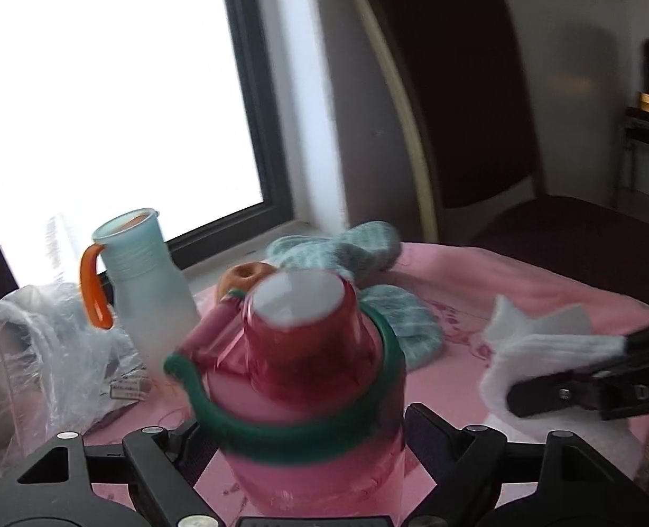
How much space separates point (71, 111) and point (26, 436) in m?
0.414

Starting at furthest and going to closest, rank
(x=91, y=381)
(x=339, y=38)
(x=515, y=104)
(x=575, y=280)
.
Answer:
(x=515, y=104) > (x=339, y=38) > (x=575, y=280) > (x=91, y=381)

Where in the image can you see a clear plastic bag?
(20, 368)

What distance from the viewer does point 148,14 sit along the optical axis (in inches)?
17.12

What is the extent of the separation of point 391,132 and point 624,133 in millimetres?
1778

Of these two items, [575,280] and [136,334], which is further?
[575,280]

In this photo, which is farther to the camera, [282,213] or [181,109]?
[282,213]

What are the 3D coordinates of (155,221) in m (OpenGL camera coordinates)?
(-0.122, 0.033, -0.266)

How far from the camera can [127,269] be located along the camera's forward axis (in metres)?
0.258

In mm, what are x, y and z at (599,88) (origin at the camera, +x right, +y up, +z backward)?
(979, 673, -1054)

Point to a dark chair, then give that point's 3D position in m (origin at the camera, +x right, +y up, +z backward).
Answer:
[470,104], at (0.216, 0.244, -0.528)

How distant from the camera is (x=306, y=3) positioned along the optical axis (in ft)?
1.440

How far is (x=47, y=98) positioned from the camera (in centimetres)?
39.6

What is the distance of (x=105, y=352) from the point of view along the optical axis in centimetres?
28.8

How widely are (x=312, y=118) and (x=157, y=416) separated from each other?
437 mm

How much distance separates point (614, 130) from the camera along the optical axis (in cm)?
132.1

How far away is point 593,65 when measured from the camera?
97.9 cm

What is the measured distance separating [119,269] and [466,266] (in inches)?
14.44

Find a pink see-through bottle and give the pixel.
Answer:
(311,421)

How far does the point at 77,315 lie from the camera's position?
272mm
